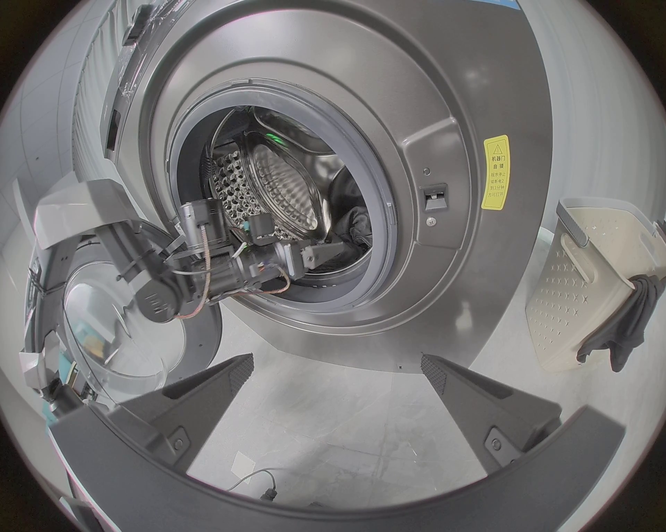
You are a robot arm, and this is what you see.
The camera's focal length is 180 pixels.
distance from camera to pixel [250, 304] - 37.6 centimeters
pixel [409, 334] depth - 26.6 centimeters
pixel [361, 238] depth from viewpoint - 46.9 centimeters
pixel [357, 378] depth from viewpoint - 45.3 centimeters
